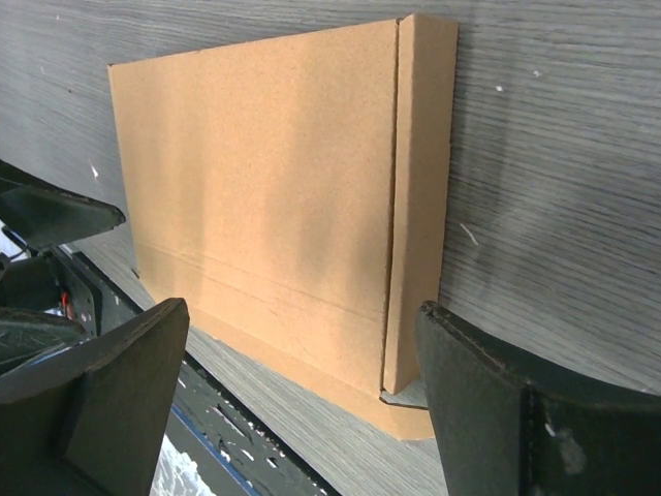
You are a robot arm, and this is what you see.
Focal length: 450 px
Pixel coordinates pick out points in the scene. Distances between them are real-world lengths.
Straight-line distance, the spot at (256, 221) to the spot at (49, 164): 0.375 metres.
Along the camera's viewing axis, the spot at (256, 221) is 0.196 metres out.
The spot at (234, 184) lies at roughly 0.199 metres from the camera.
In camera coordinates, the spot at (564, 107) has a depth of 0.139 metres.
The spot at (49, 164) is at a depth of 0.452 metres.
